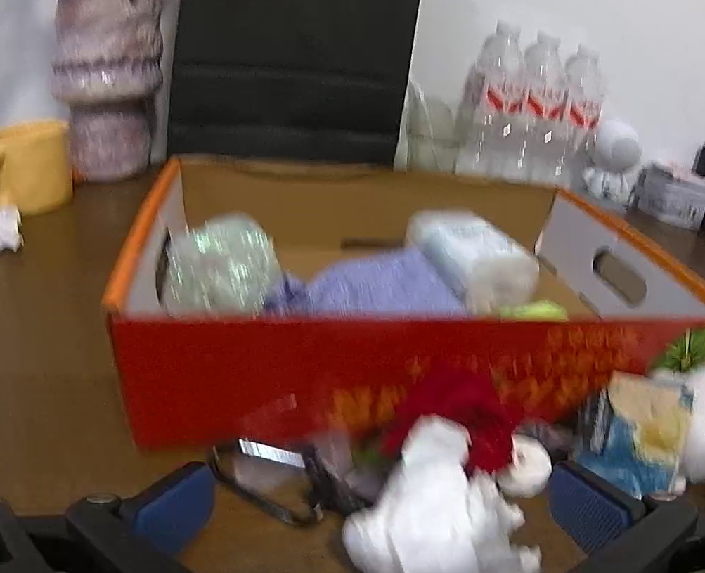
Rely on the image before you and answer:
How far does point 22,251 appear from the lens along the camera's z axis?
377 mm

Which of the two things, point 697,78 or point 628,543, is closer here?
point 628,543

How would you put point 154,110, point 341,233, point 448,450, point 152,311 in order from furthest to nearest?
point 154,110 → point 341,233 → point 152,311 → point 448,450

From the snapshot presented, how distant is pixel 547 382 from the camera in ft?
0.787

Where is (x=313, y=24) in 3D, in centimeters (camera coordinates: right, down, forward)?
(-4.3, -27.7, 50.5)

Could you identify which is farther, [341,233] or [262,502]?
[341,233]

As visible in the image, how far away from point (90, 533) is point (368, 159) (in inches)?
21.21

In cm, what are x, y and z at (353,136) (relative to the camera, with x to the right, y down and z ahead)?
(0.0, -16.6, 56.4)

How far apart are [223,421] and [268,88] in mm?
418

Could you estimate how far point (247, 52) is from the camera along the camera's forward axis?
50.8cm

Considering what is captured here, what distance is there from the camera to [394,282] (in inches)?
13.39

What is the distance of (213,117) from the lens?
1.740 ft

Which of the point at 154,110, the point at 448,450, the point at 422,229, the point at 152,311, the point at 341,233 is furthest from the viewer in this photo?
the point at 154,110

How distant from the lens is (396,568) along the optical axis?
0.149m

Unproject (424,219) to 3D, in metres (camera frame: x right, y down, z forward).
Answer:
(0.052, -0.050, 0.383)

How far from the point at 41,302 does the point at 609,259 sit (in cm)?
41.5

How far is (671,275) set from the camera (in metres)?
0.310

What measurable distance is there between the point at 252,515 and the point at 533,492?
0.405 ft

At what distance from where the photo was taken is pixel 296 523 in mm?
188

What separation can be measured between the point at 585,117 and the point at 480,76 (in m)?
0.160

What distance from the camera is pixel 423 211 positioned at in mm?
431

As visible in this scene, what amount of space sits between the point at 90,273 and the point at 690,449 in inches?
15.44
